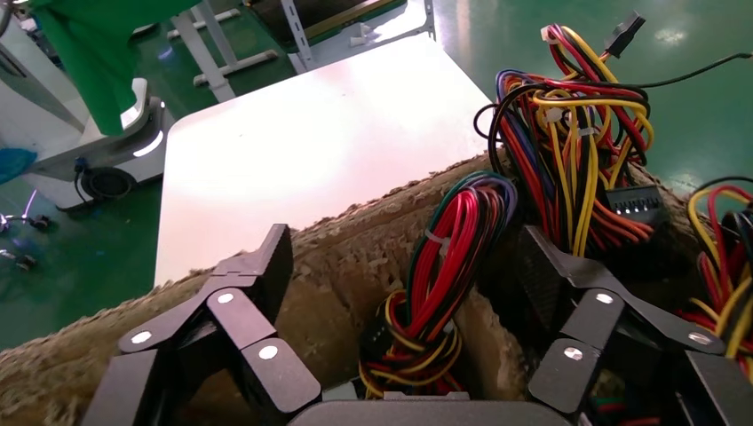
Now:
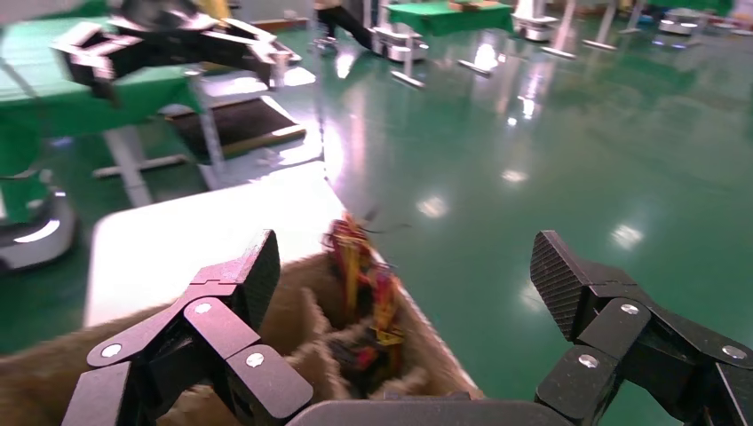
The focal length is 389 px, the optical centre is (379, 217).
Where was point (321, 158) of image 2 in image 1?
[429, 26]
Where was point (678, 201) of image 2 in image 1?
out of view
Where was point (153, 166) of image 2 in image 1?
[243, 66]
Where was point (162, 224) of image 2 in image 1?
[237, 123]
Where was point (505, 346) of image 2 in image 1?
hidden
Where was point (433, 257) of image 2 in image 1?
hidden
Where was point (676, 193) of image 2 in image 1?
out of view
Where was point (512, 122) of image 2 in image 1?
out of view
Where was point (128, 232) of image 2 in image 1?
[201, 136]
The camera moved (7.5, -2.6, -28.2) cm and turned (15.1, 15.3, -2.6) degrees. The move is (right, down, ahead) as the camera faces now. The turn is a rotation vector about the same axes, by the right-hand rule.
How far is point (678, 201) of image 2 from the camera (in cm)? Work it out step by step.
Same point in image 1: out of view, so can't triangulate
Estimated depth ≈ 219.8 cm
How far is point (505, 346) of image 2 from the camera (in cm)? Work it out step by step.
Same point in image 1: hidden, so can't triangulate
Estimated depth ≈ 142.9 cm
